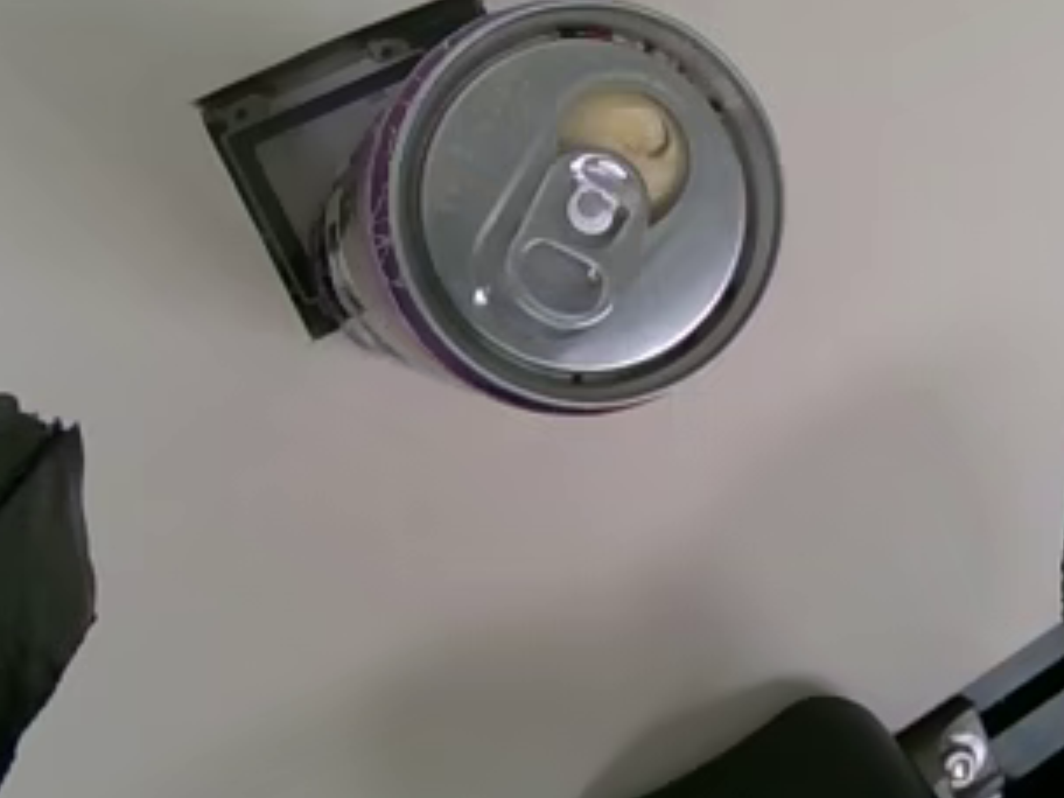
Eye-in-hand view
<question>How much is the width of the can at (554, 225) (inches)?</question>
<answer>2.2 inches.</answer>
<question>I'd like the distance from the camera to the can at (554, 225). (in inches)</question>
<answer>7.0 inches.</answer>
